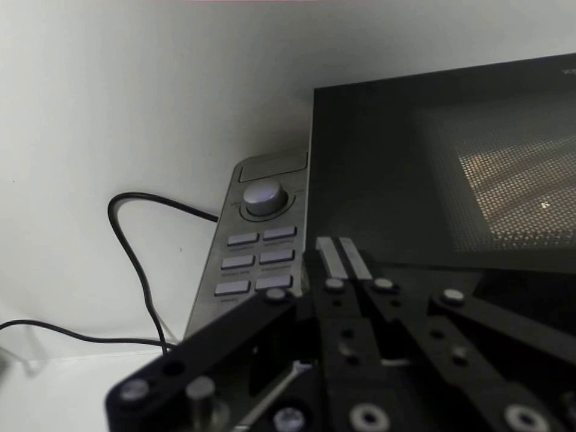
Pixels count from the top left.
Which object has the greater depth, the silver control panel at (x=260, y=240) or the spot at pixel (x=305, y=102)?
The spot at pixel (x=305, y=102)
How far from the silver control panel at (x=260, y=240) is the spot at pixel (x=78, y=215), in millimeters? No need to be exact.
~284 mm
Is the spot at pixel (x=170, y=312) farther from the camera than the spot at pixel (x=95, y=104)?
Yes
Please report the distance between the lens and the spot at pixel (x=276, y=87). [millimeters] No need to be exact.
~343 mm
